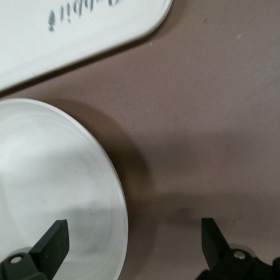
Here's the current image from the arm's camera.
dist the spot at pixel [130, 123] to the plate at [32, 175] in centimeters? Straight line: 12.0 cm.
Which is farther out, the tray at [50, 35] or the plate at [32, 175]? The plate sits farther back.
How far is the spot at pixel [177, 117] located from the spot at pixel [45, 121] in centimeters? My estimate is 12.0 cm.
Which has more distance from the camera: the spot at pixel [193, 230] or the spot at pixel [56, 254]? I'd go with the spot at pixel [193, 230].
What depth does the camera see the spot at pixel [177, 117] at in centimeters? I'd say 17.5 cm.
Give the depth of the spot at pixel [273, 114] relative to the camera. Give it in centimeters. That's 15.1 cm.
